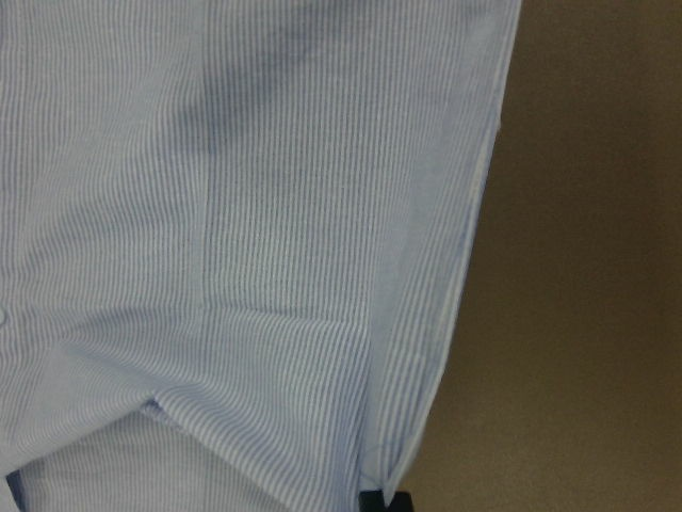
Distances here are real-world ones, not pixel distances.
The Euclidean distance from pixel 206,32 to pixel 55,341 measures 0.164 meters.
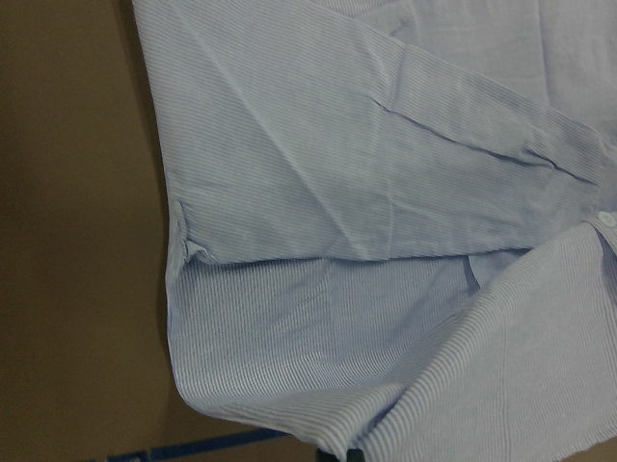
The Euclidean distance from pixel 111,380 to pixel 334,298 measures 0.175 meters.
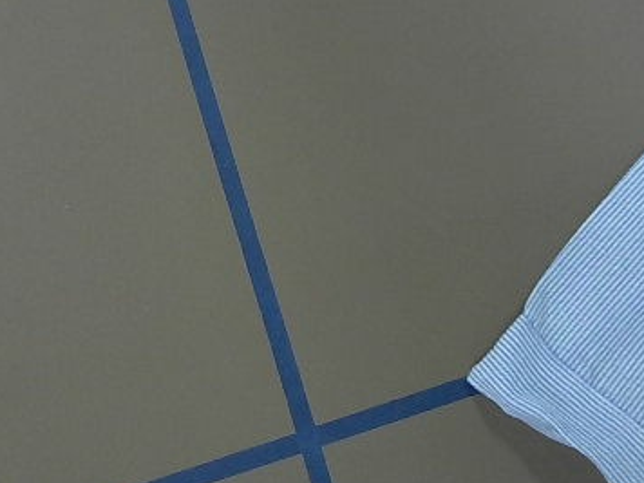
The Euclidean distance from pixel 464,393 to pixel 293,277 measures 0.103 meters.
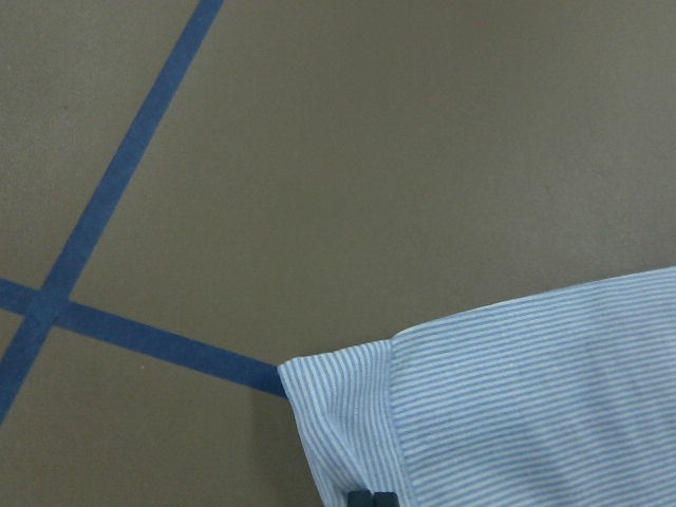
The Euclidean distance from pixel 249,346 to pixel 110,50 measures 0.144 meters.
